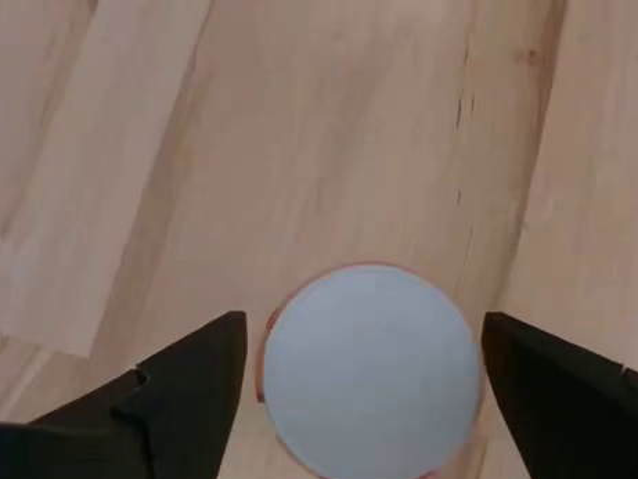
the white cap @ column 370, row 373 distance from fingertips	0.019 m
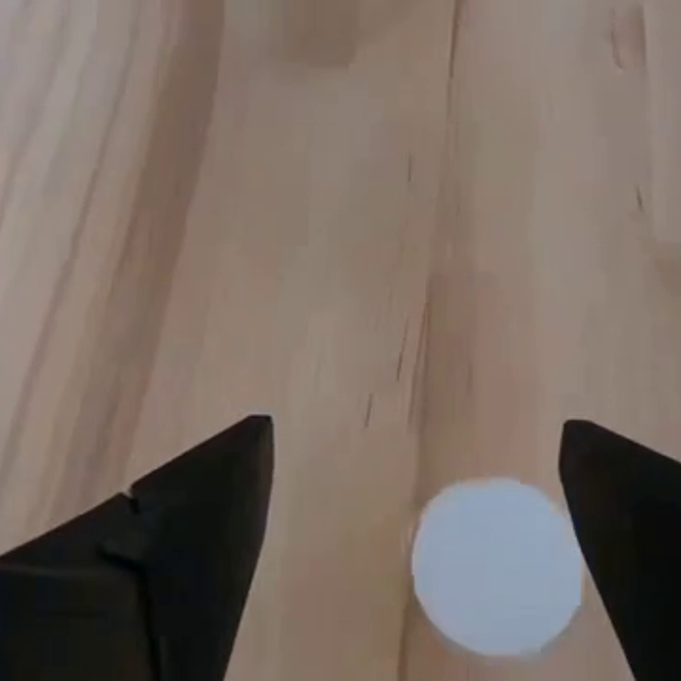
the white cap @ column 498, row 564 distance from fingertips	0.067 m
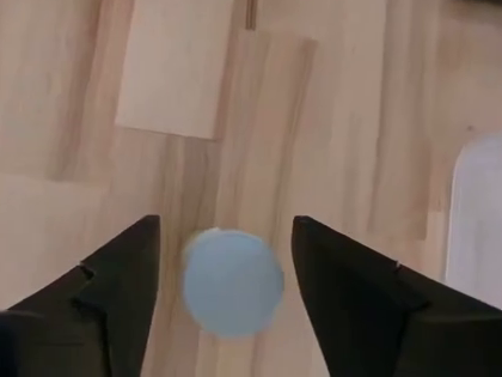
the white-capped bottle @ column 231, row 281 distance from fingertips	0.016 m
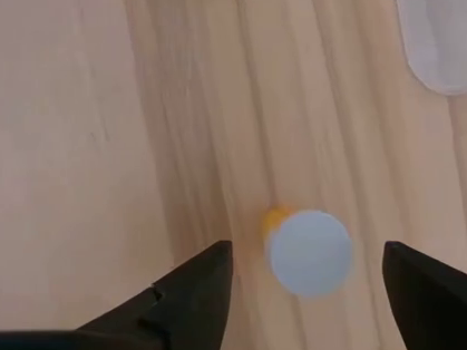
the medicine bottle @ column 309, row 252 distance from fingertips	0.002 m
